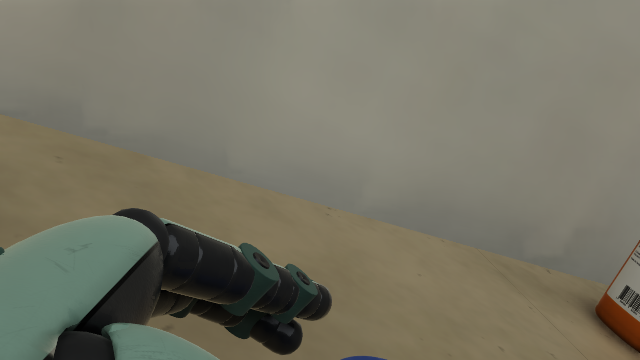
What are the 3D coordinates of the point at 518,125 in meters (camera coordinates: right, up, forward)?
(0.264, 0.072, 0.800)

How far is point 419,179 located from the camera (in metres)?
0.789

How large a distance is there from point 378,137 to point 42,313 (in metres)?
0.681

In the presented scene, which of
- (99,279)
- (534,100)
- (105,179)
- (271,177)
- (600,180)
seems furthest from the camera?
(600,180)

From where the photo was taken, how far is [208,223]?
529 millimetres

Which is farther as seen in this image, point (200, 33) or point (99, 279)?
point (200, 33)

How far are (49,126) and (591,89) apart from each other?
67.5cm

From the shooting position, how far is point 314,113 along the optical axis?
0.704 metres

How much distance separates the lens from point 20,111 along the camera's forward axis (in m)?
0.606

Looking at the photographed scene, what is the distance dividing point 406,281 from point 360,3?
30.5 cm

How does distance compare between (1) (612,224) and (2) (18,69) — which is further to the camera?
(1) (612,224)

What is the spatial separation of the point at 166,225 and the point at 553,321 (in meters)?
0.636

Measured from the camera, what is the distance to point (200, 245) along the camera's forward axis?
13.1 cm

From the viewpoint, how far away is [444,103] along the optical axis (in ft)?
2.464

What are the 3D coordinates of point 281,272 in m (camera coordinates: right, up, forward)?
(-0.010, -0.024, 0.158)

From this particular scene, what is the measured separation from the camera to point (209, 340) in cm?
37.8

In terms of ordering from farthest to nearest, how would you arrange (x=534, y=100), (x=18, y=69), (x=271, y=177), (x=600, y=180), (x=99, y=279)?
(x=600, y=180), (x=534, y=100), (x=271, y=177), (x=18, y=69), (x=99, y=279)

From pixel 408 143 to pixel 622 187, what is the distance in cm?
37.8

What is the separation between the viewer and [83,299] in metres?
0.082

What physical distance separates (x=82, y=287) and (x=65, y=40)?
0.572 meters

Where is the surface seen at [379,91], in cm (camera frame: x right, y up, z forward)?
(7.1, 10.5, 71.7)

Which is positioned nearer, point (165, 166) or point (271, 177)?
point (165, 166)

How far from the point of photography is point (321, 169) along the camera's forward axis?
73.8cm
